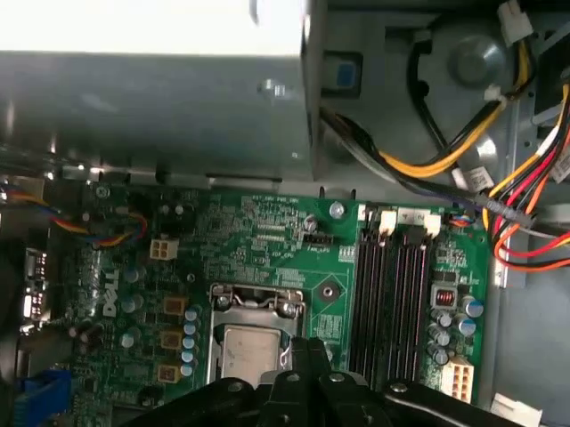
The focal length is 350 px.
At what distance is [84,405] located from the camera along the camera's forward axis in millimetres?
198

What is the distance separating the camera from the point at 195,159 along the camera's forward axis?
14.9 centimetres

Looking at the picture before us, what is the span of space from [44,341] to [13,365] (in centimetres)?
3.5

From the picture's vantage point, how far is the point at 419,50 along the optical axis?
19.1cm

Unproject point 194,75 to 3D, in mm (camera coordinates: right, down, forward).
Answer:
(-14, -22, 55)

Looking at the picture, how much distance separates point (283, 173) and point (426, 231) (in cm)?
7.3

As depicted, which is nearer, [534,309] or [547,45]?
[547,45]

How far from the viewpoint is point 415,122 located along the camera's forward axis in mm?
194

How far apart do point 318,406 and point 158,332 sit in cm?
12.2

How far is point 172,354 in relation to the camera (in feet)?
0.629

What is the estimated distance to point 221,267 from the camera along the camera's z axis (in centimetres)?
19.2

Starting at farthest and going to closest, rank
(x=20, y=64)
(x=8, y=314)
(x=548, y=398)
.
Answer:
(x=548, y=398) > (x=8, y=314) > (x=20, y=64)

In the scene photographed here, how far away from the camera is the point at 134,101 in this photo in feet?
0.237

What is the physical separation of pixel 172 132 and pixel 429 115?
0.147 meters

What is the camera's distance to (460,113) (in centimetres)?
19.2

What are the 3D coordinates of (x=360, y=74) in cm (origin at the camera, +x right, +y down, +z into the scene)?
(4.2, -8.0, 19.5)

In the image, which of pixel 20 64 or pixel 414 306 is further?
pixel 414 306
